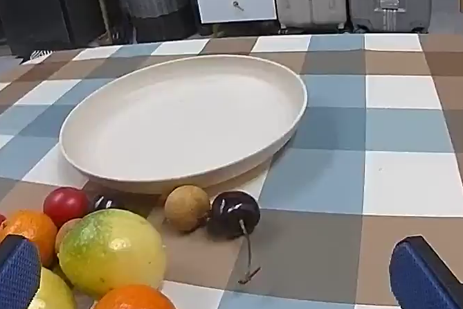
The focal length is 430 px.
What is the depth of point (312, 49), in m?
0.46
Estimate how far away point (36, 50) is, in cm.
222.3
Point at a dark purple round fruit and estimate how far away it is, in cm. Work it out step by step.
Position in the image: (235, 213)
Opposite edges: (210, 214), (259, 214)
Apparent size = 259 - 210 = 49 px
Physical size ≈ 2.7 cm
Depth = focal length · physical size / apparent size = 430 · 2.7 / 49 = 23.7 cm
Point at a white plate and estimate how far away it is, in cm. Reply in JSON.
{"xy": [201, 120], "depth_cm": 35.5}
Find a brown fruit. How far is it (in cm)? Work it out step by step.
Position in the image: (189, 204)
Opposite edges: (174, 226), (199, 188)
Apparent size = √((199 - 174)² + (226 - 188)²) = 45 px
Physical size ≈ 2.7 cm
Depth = focal length · physical size / apparent size = 430 · 2.7 / 45 = 25.8 cm
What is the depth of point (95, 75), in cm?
50.3
